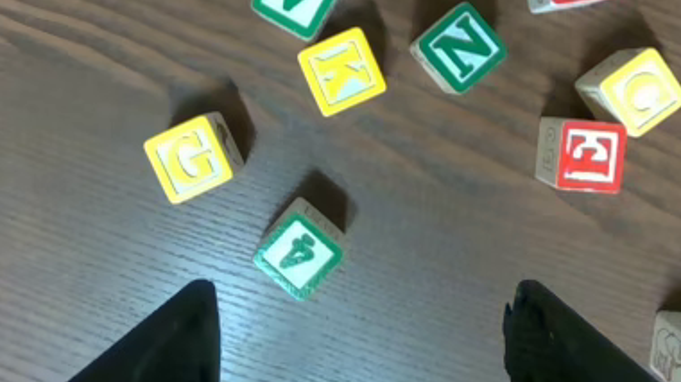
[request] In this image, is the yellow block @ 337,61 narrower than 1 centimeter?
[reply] No.
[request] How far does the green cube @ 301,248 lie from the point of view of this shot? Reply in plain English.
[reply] The depth is 25.3 centimeters.
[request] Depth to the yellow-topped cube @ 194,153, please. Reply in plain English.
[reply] Maybe 24.9 centimeters.
